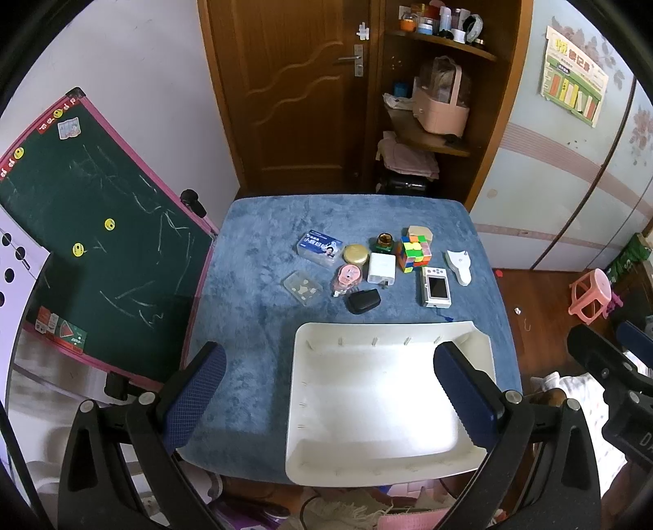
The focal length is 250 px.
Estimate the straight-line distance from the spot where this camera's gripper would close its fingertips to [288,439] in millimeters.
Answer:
227

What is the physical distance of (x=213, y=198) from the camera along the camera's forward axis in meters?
1.253

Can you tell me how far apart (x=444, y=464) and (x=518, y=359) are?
1081mm

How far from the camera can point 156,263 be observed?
1.691ft

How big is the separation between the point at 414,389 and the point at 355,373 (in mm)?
107

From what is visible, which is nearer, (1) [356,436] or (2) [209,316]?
(1) [356,436]

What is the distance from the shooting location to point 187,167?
3.138 feet

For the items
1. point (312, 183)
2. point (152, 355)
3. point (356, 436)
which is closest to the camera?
point (356, 436)

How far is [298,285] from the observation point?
0.492 meters

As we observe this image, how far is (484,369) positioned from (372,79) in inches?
51.26

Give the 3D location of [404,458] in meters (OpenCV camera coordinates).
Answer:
(0.125, 0.300, 0.309)

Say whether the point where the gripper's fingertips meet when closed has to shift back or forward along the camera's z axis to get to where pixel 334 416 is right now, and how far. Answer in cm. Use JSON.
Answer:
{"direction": "forward", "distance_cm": 22.6}

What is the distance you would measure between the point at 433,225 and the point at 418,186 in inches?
24.38

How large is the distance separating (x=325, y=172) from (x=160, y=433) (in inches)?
63.82

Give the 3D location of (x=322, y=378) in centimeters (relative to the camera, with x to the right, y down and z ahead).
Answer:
(-0.8, 17.6, 39.2)

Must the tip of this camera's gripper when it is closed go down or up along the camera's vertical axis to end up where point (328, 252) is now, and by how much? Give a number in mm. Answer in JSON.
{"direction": "up", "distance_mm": 75}

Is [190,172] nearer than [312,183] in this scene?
Yes

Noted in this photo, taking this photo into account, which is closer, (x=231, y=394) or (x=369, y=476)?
(x=369, y=476)

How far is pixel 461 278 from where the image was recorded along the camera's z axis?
0.476m

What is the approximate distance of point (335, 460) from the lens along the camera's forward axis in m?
0.314

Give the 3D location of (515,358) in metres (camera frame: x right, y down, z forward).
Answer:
(0.382, 0.174, 0.383)

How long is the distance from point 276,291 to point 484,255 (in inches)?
19.21

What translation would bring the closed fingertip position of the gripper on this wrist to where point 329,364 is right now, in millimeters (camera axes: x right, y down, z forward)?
(5, 120, 275)

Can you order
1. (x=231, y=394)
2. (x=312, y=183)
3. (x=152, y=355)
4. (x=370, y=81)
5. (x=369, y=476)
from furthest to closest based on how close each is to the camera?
(x=312, y=183)
(x=370, y=81)
(x=152, y=355)
(x=231, y=394)
(x=369, y=476)

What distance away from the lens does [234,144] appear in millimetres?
1321

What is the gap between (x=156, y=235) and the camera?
0.520 metres

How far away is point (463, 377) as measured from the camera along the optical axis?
0.253 ft
